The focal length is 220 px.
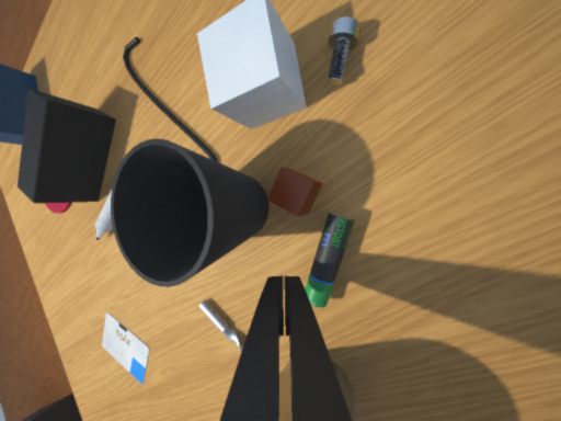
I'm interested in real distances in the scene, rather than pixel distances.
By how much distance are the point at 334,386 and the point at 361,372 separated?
107 mm

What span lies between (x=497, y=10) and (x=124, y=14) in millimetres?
327

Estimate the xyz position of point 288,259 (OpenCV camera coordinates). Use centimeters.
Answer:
(0.7, 3.9, 17.7)

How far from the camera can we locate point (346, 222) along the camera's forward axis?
14.1 cm

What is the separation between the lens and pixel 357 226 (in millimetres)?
154

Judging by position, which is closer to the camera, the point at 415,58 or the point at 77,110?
the point at 415,58

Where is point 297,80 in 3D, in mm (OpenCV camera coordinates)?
(12, -90, 152)

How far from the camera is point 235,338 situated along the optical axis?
0.197 meters

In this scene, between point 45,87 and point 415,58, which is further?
point 45,87

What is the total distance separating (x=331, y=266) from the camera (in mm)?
146

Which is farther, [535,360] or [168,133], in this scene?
[168,133]

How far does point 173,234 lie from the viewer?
16.1 cm

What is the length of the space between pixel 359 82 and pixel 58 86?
1.308 feet

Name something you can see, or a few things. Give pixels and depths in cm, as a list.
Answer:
- bolt (342, 42): 13.8 cm
- block (251, 65): 12.5 cm
- battery (328, 258): 14.6 cm
- card (125, 348): 27.7 cm
- cube (294, 191): 14.5 cm
- cup (178, 212): 16.9 cm

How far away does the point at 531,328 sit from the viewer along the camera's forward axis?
0.396 feet

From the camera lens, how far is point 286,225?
0.176 m

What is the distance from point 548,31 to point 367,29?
0.089 meters

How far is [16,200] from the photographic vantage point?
1.247 feet
